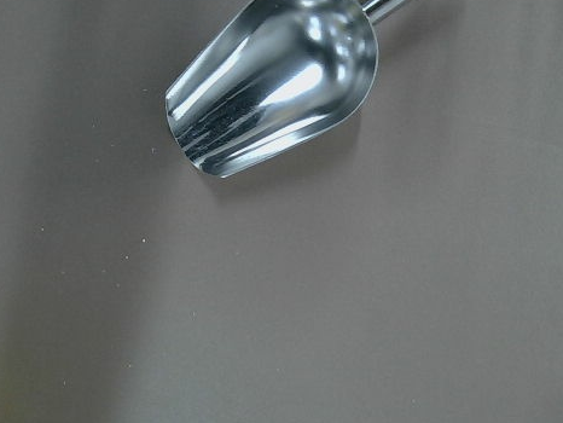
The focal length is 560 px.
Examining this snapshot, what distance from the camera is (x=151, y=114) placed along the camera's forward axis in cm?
38.9

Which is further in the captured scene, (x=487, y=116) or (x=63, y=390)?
(x=487, y=116)

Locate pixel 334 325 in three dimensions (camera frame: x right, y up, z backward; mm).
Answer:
(37, -80, -393)

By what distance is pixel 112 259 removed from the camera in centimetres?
38.4

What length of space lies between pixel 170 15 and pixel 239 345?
0.237m

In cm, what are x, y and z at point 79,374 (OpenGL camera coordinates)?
(-13.9, -11.2, -38.0)

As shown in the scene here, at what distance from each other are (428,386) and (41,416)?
26.9 centimetres

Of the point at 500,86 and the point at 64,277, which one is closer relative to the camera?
the point at 64,277

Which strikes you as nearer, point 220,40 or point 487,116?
point 220,40

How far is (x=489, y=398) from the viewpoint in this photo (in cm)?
39.9

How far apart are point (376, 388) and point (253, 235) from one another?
13.8 cm

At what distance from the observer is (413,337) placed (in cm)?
39.7

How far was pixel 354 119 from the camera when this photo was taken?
399mm

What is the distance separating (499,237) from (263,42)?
0.214 metres

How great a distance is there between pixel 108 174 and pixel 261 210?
0.361 feet

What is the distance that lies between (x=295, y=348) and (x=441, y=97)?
20.6 centimetres

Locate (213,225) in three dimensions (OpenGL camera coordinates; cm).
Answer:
(-4.8, -1.0, -38.9)

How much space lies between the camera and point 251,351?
388mm

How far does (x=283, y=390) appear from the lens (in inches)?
15.32

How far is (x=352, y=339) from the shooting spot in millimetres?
394

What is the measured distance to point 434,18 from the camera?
1.329 feet
